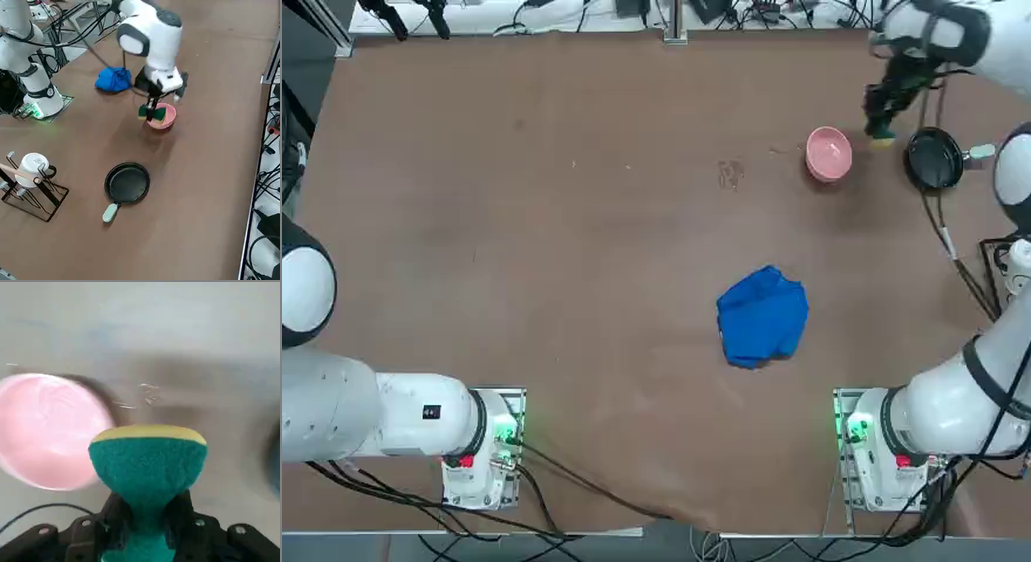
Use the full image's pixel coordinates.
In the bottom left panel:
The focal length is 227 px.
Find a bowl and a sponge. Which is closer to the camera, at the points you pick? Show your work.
Bowl: pixel (44, 431), depth ~ 27.2 cm
Sponge: pixel (147, 468), depth ~ 12.1 cm
Comparison: 12.1 < 27.2
Closer to the camera: sponge
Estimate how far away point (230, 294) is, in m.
0.231
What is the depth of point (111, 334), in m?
0.250
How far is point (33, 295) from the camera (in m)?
0.239
